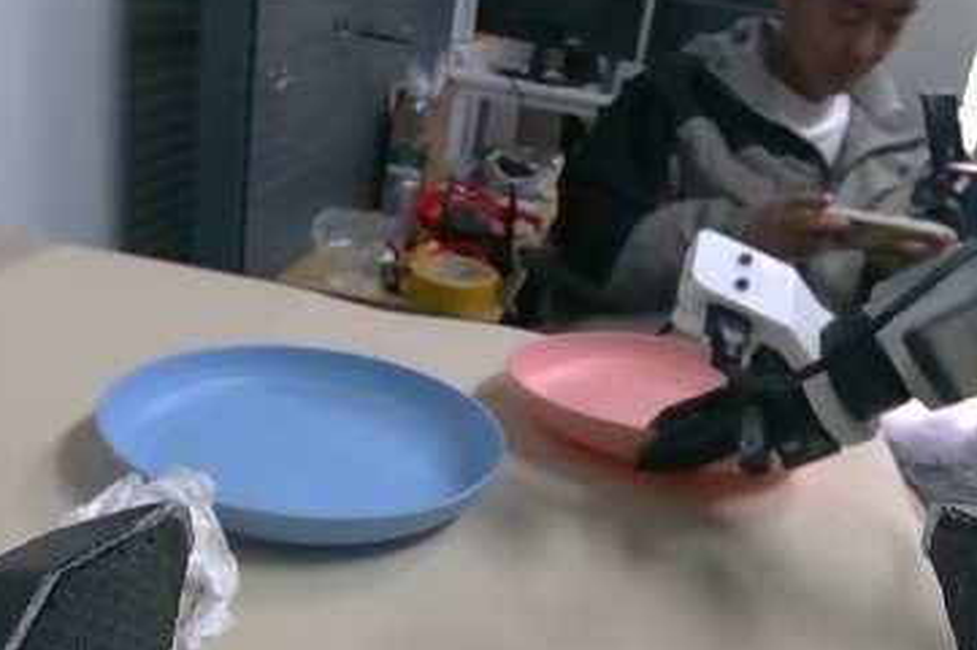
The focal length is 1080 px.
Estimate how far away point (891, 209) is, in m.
1.31
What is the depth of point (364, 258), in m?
1.43
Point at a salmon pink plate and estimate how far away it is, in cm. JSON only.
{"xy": [596, 388], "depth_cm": 66.6}
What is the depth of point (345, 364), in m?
0.59
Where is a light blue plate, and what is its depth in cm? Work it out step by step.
Pixel: (331, 448)
Opposite edges: (112, 446), (504, 446)
Apparent size = 504 - 112 = 392 px
Real size ≈ 18.0 cm
Distance = focal length * real size / apparent size = 1080 * 18.0 / 392 = 49.6 cm
